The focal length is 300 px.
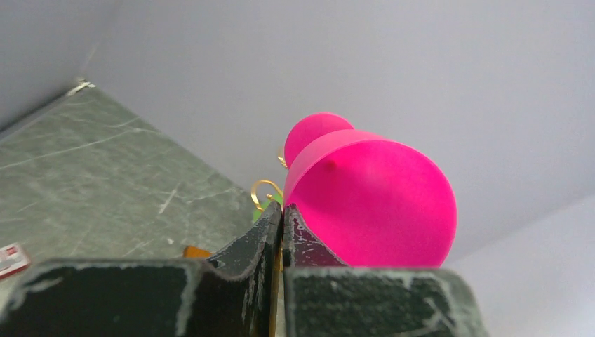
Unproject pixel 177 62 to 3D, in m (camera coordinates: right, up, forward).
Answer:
(-0.271, 0.244, 0.682)

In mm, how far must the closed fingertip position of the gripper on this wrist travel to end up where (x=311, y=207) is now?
37

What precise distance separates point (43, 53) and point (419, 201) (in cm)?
61.4

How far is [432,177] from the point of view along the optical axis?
15.4 centimetres

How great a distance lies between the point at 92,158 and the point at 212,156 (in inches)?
11.34

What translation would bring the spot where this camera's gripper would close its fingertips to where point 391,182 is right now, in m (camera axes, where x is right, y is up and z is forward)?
(0.061, 0.010, 0.025)

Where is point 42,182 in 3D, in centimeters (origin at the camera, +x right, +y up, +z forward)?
(-43.1, -2.0, 50.6)

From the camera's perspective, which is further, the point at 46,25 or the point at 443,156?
the point at 443,156

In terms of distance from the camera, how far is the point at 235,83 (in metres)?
0.703

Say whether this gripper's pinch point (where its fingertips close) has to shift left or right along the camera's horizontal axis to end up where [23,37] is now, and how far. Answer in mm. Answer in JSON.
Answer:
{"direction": "left", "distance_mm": 373}

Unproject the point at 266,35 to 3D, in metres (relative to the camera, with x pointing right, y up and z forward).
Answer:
(-0.064, 0.286, 0.640)

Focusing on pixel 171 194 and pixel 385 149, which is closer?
pixel 385 149

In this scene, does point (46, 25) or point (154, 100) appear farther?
point (154, 100)

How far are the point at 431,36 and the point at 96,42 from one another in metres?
0.709

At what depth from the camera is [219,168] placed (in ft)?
2.775

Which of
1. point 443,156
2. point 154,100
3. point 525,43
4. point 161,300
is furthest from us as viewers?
point 443,156

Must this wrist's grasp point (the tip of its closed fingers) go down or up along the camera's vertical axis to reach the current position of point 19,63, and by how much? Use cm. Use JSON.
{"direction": "up", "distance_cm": 17.7}

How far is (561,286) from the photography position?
768 mm

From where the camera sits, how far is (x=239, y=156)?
82.2cm

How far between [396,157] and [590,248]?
950 millimetres

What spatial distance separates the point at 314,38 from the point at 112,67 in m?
0.470

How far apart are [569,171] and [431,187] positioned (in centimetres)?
91.0

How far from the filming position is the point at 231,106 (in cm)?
73.8

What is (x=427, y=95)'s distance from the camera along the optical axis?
2.278 feet

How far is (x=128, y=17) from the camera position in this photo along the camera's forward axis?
63.1 centimetres

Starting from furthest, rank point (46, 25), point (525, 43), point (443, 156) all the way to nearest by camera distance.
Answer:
point (443, 156) → point (525, 43) → point (46, 25)

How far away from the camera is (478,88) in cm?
67.8
